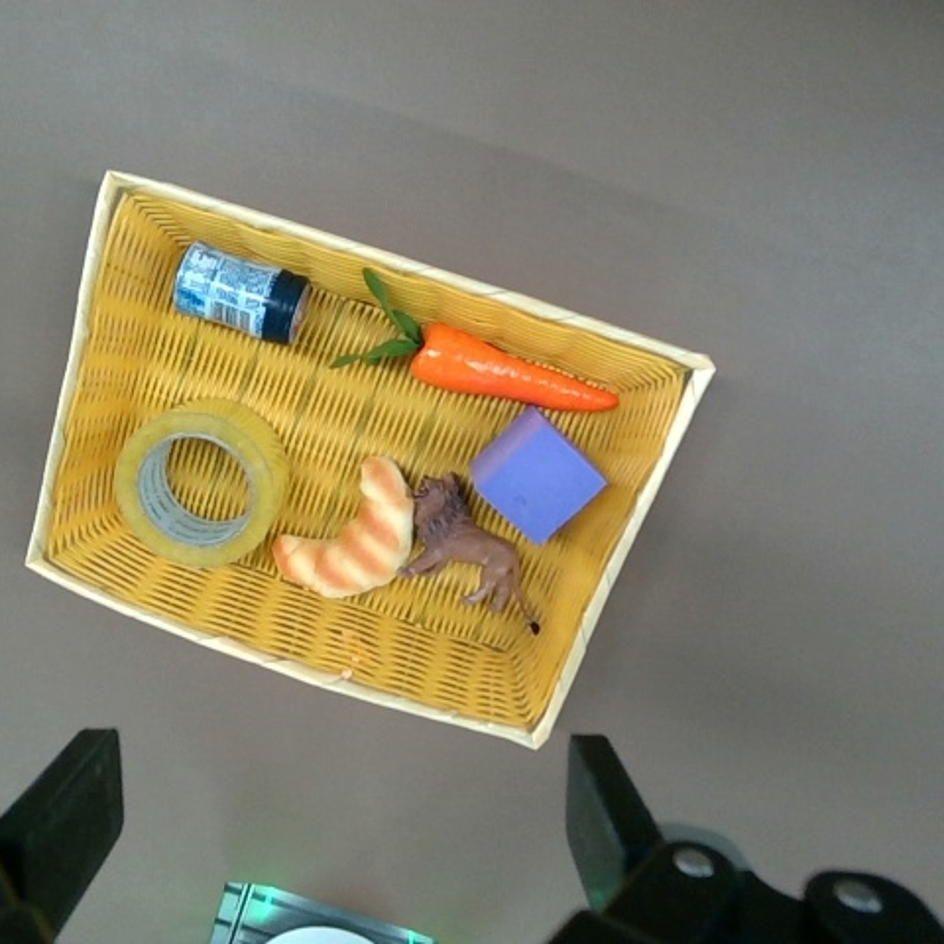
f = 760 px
In the pointing direction, the distance still to close between the jaws and the brown toy animal is 14.7 in.
The gripper's remaining advance to be level with the yellow basket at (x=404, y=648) is 15.6 in.
The gripper's remaining advance to be level with the croissant is 14.8 in.
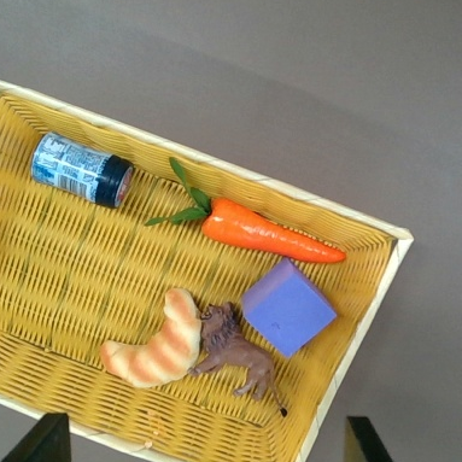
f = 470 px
In the pointing direction, the distance still to close between the jaws and the yellow basket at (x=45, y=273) is 12.8 in.
The gripper's remaining advance to be level with the brown toy animal is 11.7 in.
The gripper's remaining advance to be level with the croissant is 11.6 in.
